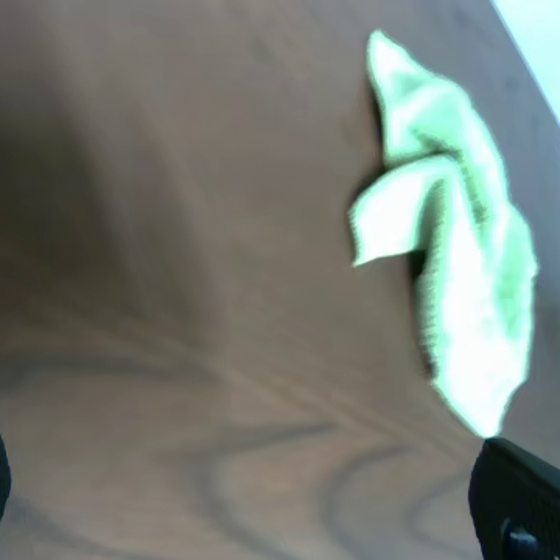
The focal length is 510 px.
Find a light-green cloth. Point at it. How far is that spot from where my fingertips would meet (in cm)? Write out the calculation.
Where the fingertips would meet: pixel (230, 459), depth ≈ 9.5 cm
Light-green cloth: pixel (434, 207), depth ≈ 35.7 cm
Ahead = object depth − fingertip depth = 35.7 − 9.5 = 26.2 cm
Right of the fingertips ≈ 14.2 cm
Down from the fingertips ≈ -8.6 cm
Total distance = √(ahead² + right² + down²) = √(26.2² + 14.2² + (-8.6)²) = 31.0 cm
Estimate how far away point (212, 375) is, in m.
0.233
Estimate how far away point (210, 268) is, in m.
0.238
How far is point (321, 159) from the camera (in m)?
0.308
